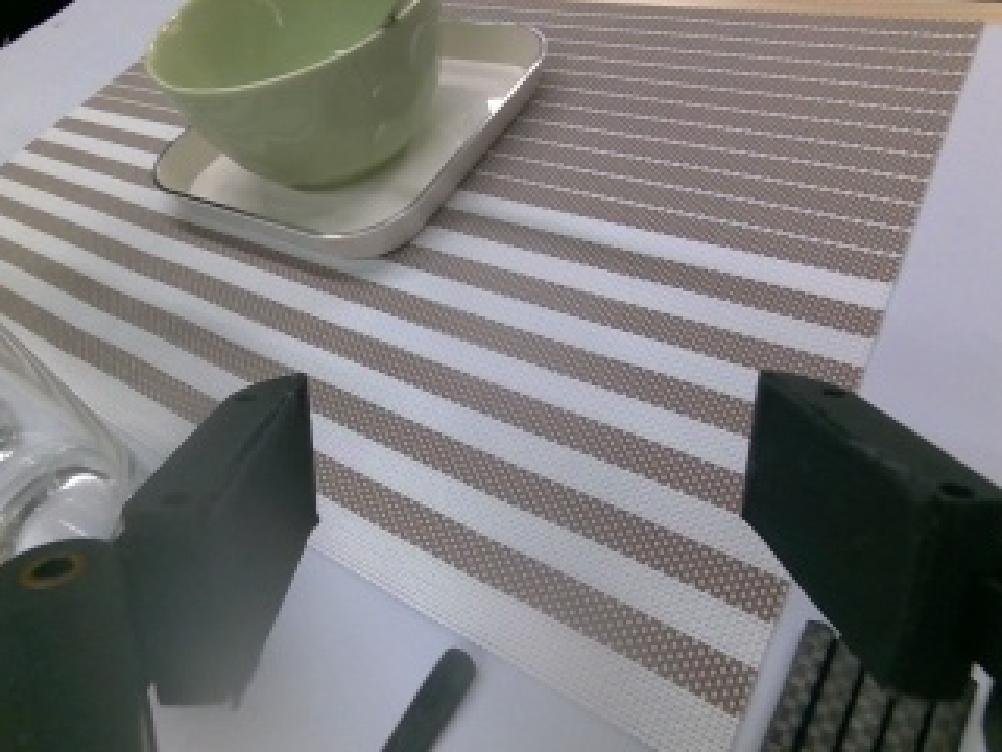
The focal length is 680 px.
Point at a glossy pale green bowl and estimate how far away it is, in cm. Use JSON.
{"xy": [295, 76], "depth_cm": 22.8}
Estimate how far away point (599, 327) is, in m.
0.220
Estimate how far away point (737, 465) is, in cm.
18.1
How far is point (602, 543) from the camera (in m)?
0.177
